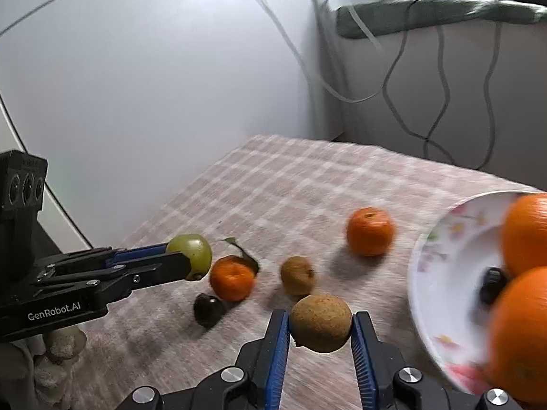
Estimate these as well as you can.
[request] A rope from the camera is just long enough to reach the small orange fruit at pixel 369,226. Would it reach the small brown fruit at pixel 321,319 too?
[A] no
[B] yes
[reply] [B] yes
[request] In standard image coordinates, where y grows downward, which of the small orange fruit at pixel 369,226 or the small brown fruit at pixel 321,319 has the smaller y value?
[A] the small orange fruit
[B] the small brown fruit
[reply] [A] the small orange fruit
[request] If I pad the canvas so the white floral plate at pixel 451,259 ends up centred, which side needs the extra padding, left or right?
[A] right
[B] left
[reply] [A] right
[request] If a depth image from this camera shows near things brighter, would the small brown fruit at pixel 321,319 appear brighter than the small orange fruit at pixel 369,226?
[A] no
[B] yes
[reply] [B] yes
